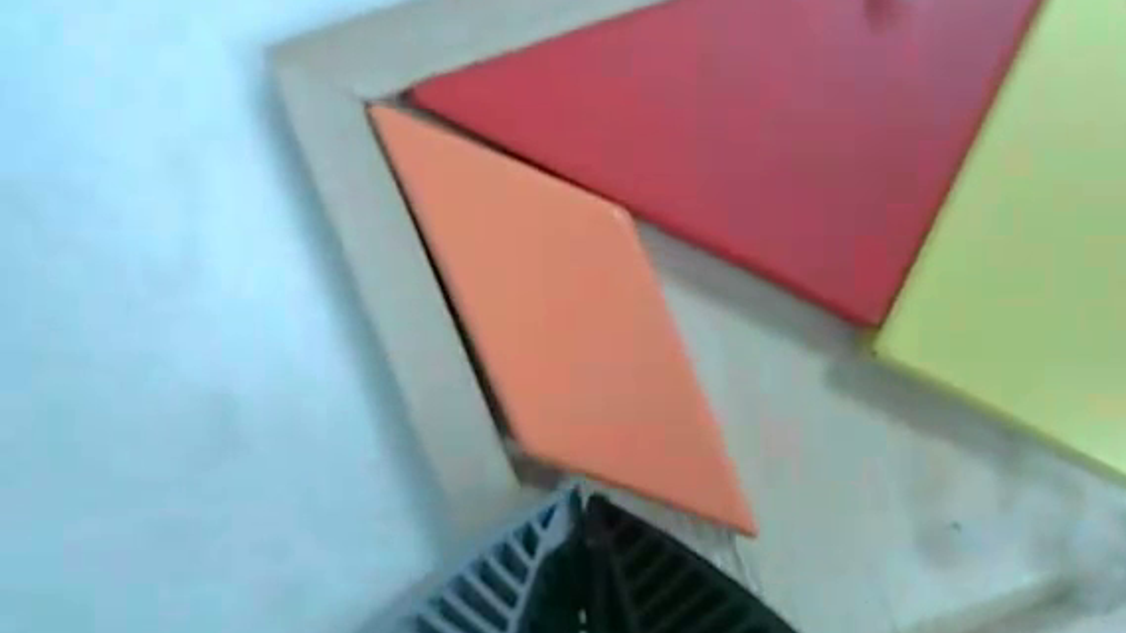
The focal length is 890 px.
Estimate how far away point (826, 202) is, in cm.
11.8
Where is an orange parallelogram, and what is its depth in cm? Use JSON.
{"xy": [574, 333], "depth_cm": 11.7}
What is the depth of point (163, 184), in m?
0.12
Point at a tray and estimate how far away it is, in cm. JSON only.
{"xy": [339, 182], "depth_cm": 11.1}
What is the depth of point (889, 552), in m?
0.13
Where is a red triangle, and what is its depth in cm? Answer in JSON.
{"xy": [790, 105], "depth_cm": 11.6}
